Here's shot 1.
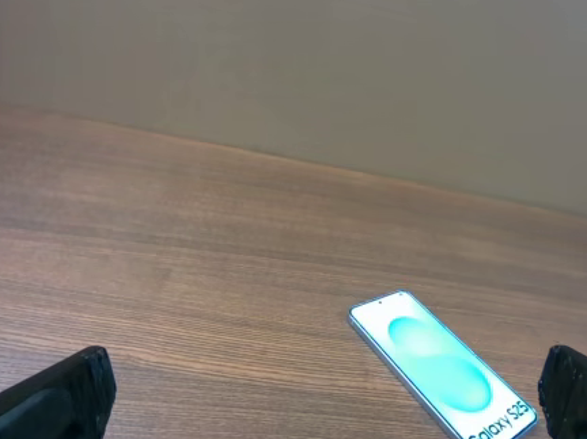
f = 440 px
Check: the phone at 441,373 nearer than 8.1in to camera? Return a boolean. False
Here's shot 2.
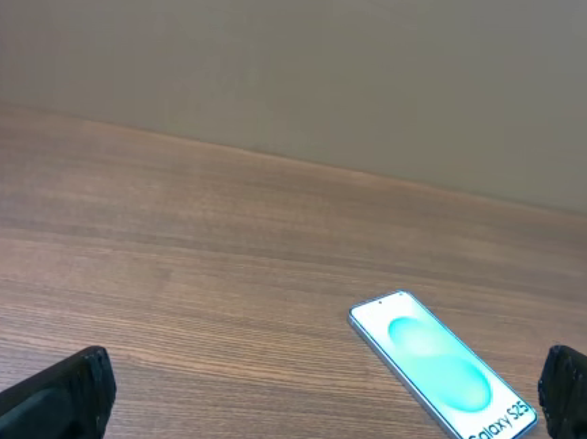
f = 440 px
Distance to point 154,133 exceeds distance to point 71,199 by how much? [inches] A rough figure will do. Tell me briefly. By about 7in.
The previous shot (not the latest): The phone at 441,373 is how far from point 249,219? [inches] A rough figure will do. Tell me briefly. Close to 10in.
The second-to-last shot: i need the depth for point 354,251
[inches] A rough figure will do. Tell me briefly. Somewhere near 18in.
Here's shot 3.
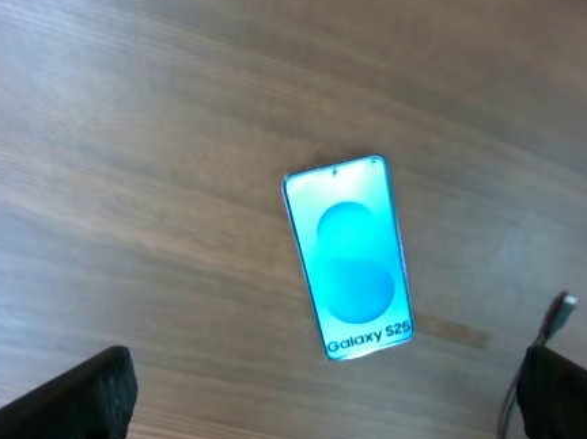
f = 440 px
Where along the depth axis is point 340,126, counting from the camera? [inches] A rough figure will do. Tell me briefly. Somewhere near 11in.
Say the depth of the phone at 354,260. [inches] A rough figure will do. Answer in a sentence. The phone at 354,260 sits about 12in away.
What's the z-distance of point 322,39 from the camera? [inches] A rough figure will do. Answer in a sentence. It's 10in away.
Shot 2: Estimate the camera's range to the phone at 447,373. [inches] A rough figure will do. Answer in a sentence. I'd estimate 13in.
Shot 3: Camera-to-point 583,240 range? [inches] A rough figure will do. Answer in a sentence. I'd say 13in.
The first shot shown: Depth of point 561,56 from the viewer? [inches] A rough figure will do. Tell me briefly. 21in.
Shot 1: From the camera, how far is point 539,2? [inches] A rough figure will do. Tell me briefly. Somewhere near 19in.
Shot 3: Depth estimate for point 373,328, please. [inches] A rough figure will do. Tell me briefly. 13in or so.
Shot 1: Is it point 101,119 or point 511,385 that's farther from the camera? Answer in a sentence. Point 101,119 sits farther back.
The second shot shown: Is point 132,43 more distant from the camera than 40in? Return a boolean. False
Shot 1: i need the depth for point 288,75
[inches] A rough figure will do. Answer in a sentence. It's about 22in away.
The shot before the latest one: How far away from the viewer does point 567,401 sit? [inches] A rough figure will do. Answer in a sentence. It's 3in away.
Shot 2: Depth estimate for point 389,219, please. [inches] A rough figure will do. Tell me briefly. Around 21in.
